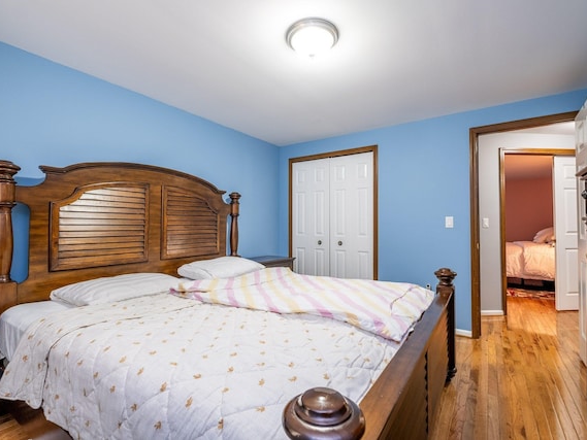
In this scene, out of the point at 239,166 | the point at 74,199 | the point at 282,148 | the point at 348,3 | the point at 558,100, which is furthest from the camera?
the point at 282,148

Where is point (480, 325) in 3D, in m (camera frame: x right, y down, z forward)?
(1.90, 1.07, 3.09)

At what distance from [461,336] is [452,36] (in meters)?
2.78

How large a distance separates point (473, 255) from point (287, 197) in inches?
95.7

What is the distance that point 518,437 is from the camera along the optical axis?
1.63m

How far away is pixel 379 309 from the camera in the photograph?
1.53 metres

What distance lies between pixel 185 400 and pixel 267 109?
274 cm

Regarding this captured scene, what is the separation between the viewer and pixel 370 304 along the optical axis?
160cm

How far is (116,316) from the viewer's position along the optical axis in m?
1.51

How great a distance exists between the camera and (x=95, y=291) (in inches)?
72.3

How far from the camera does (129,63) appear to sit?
7.21 ft

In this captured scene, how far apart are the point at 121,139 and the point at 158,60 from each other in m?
0.78

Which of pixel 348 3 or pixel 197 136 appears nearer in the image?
pixel 348 3

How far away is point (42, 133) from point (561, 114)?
4205 millimetres

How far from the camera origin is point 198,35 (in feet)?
6.17

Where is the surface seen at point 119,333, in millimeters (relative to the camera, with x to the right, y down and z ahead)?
(-751, 489, 1294)

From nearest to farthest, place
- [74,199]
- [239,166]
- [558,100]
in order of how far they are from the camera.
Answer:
[74,199] < [558,100] < [239,166]

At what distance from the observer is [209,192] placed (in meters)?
3.20

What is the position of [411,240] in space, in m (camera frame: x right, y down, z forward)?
(1.34, 0.24, 3.45)

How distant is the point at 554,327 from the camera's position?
339 cm

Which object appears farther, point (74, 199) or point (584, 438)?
point (74, 199)

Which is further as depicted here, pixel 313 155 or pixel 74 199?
pixel 313 155

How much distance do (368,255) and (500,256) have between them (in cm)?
173
